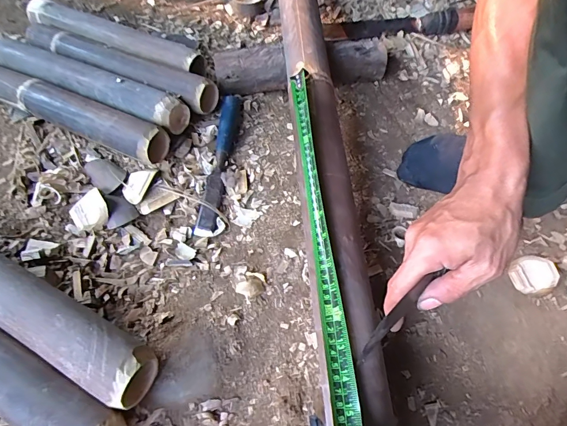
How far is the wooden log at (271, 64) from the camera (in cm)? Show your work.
Edges: (215, 75), (388, 56)
Real span ~ 28.4 cm
Span in the image = sqrt((388 - 215)**2 + (75 - 56)**2) = 174 px
Focal length ~ 360 px
Distance = focal length * real span / span in the image = 360 * 28.4 / 174 = 58.8 cm
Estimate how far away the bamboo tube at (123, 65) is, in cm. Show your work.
Edges: (30, 24), (217, 102)
Real span ~ 33.3 cm
Span in the image = sqrt((217 - 30)**2 + (102 - 24)**2) = 203 px
Distance = focal length * real span / span in the image = 360 * 33.3 / 203 = 59.1 cm
